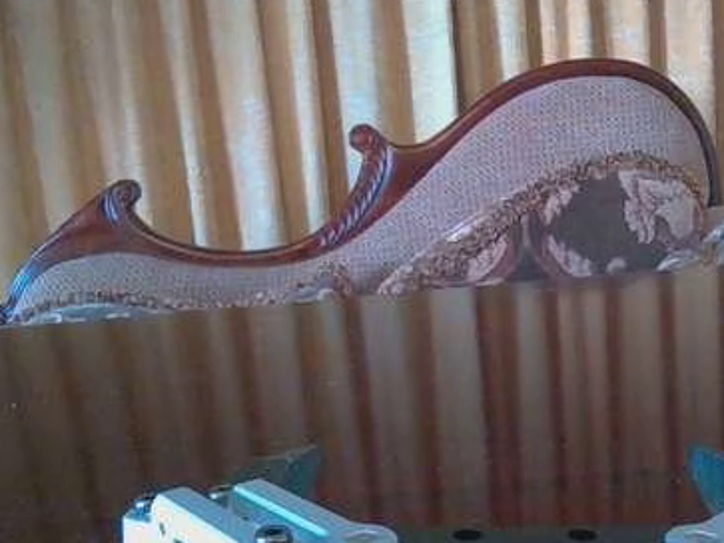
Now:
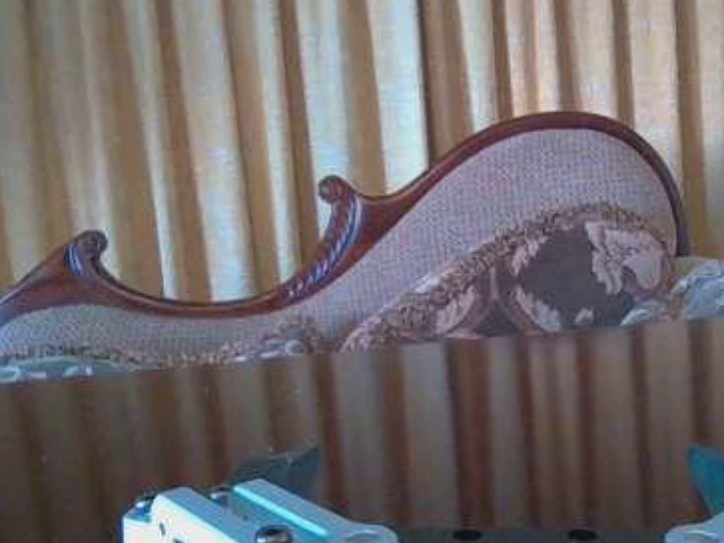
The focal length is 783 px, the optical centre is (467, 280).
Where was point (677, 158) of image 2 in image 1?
[711, 106]
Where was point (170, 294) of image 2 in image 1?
[202, 242]
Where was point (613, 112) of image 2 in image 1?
[646, 59]
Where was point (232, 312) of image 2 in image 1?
[265, 260]
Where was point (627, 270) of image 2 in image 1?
[660, 219]
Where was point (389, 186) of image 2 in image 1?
[420, 135]
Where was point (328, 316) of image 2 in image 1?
[360, 264]
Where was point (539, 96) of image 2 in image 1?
[570, 43]
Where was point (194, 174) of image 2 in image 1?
[224, 124]
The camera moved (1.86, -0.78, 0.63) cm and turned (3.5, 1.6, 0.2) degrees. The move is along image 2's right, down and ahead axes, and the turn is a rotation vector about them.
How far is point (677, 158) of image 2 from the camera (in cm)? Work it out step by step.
Match in image 1: (711, 106)
Lens distortion: small
Corrected for the turn = (711, 106) rotated by (-3.5, -1.6, -0.2) degrees = (684, 156)
Parallax in x = 684 - 677 = 7 px, too small to triangulate
Estimated depth ≈ 238.0 cm
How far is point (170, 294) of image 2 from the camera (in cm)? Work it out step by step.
Match in image 1: (202, 242)
Lens distortion: small
Corrected for the turn = (202, 242) rotated by (-3.5, -1.6, -0.2) degrees = (178, 291)
Parallax in x = 178 - 170 = 8 px, too small to triangulate
Estimated depth ≈ 227.3 cm
